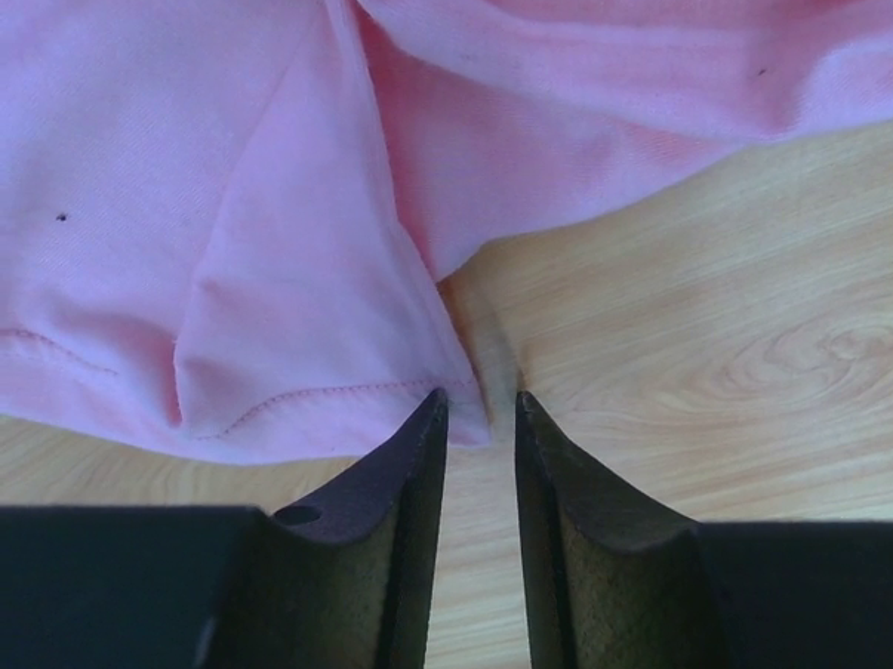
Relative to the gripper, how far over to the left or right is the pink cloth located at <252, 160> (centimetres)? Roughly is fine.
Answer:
4 cm to the left
